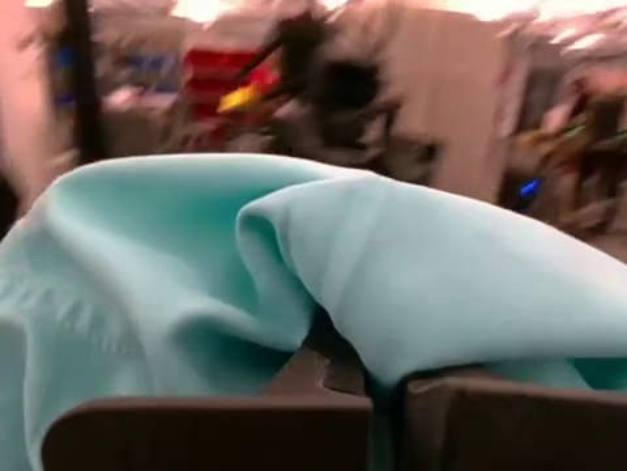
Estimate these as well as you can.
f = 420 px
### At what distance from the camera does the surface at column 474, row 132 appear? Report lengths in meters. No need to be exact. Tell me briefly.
The estimated depth of the surface at column 474, row 132 from the camera is 2.31 m.

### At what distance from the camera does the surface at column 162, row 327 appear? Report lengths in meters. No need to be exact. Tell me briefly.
The estimated depth of the surface at column 162, row 327 from the camera is 0.10 m.

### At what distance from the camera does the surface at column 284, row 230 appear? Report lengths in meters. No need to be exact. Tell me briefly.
The estimated depth of the surface at column 284, row 230 from the camera is 0.09 m.

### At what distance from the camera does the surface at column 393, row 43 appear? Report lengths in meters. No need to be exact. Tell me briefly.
The estimated depth of the surface at column 393, row 43 from the camera is 2.03 m.

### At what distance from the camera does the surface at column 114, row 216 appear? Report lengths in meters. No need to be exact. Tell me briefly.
The estimated depth of the surface at column 114, row 216 from the camera is 0.11 m.

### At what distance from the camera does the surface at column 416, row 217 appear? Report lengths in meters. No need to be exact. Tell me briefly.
The estimated depth of the surface at column 416, row 217 from the camera is 0.09 m.

